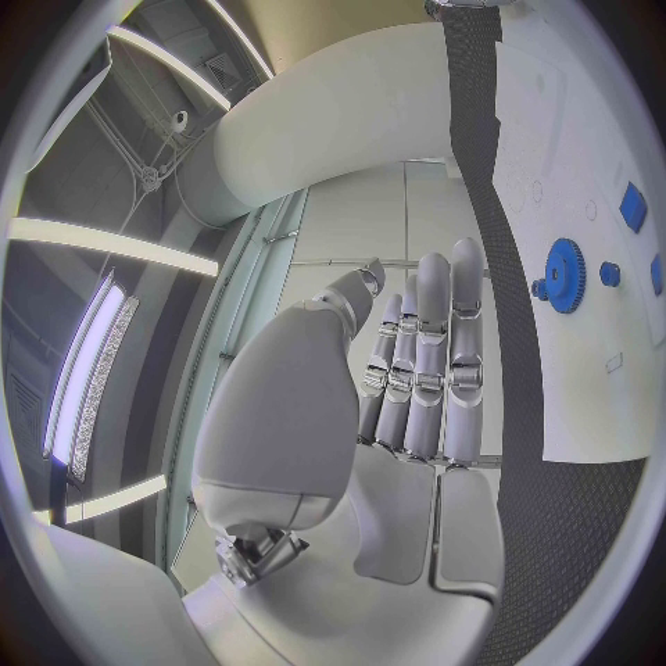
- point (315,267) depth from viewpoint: 1419 millimeters
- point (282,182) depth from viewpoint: 1206 millimeters
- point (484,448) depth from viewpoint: 784 millimeters
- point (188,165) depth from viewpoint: 1078 millimeters
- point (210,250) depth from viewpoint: 1749 millimeters
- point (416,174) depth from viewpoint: 1385 millimeters
